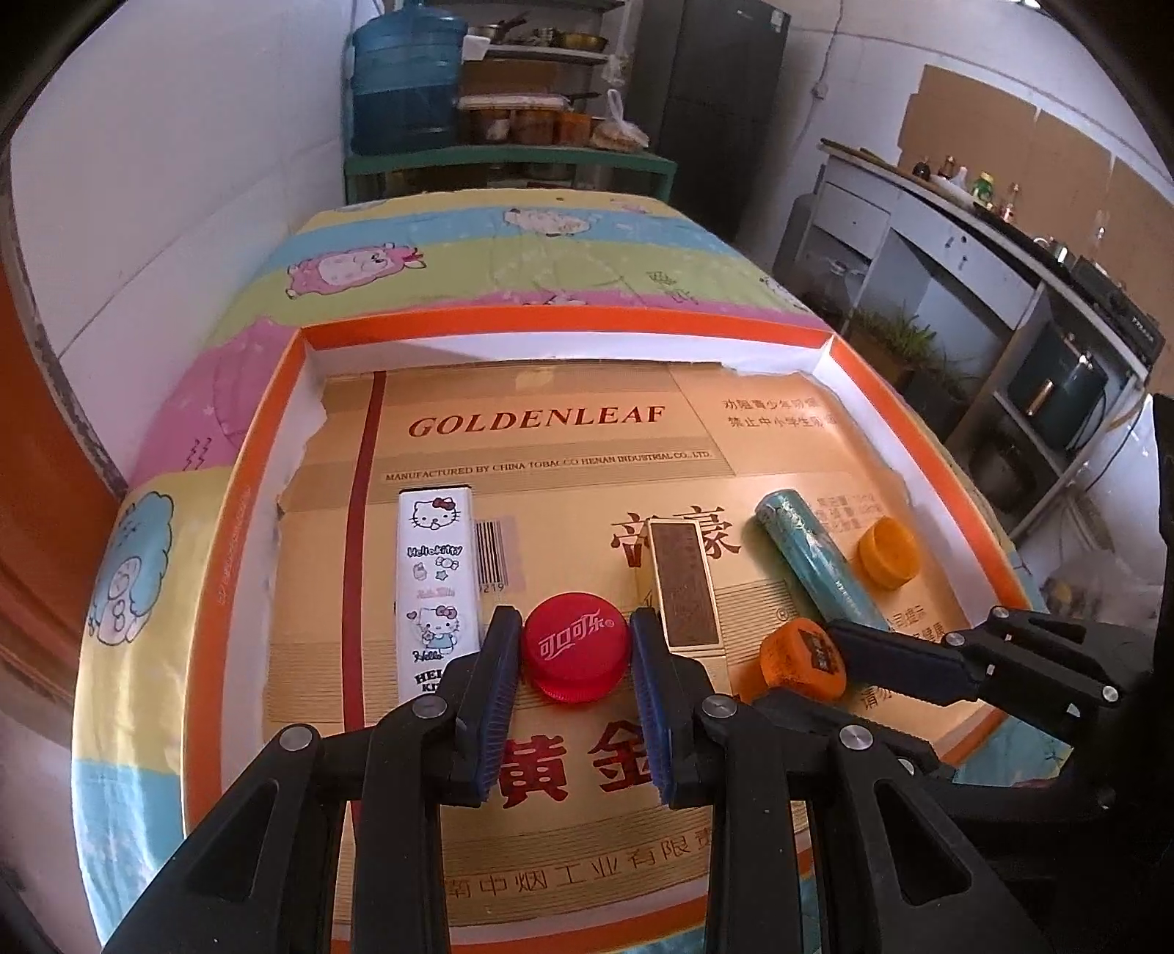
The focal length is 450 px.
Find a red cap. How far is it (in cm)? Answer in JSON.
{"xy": [577, 650], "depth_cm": 11.3}
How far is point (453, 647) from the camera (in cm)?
11.2
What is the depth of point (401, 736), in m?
0.069
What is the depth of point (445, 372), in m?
0.205
